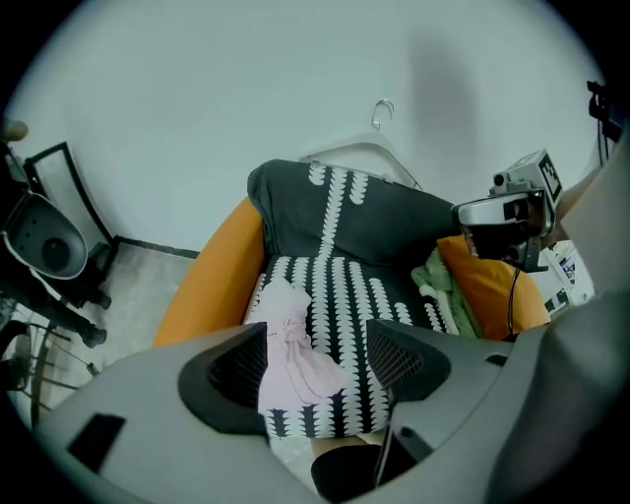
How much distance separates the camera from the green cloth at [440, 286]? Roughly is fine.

Somewhere near 44 centimeters.

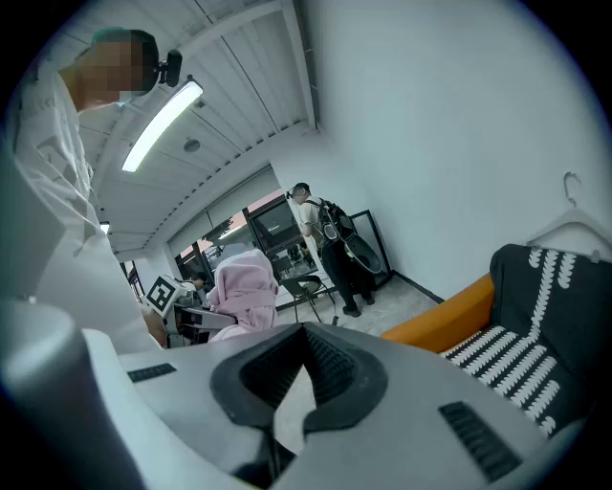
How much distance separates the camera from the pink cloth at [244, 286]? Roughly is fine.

Somewhere near 25 centimeters.

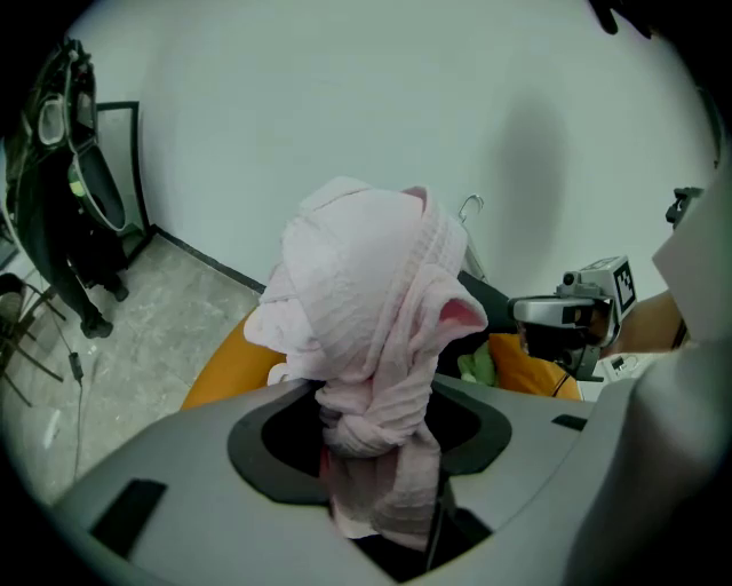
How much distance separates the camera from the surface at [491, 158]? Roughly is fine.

Somewhere near 36 centimeters.

